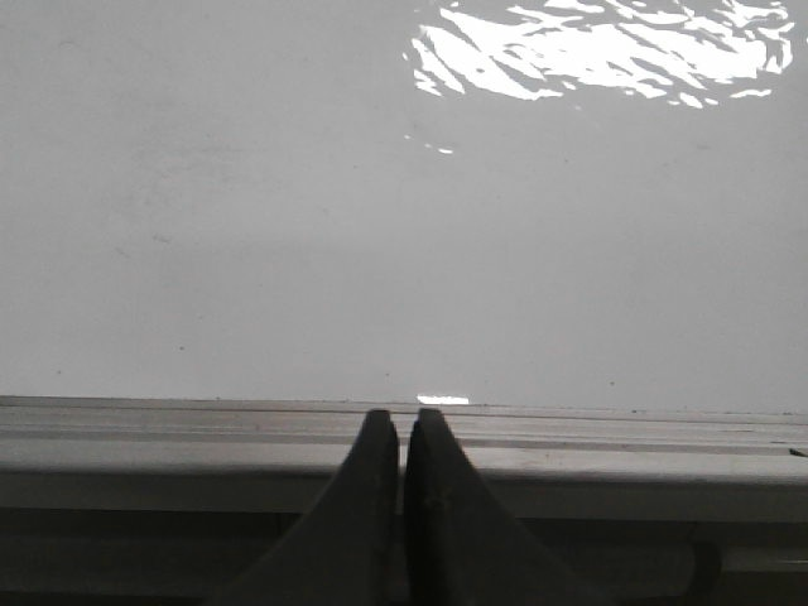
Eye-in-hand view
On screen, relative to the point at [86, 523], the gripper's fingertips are higher.
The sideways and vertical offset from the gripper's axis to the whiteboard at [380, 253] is 5 mm to the left and 16 mm up.
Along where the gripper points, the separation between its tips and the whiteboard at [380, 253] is 72 mm.
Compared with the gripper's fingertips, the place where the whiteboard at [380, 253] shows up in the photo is higher.
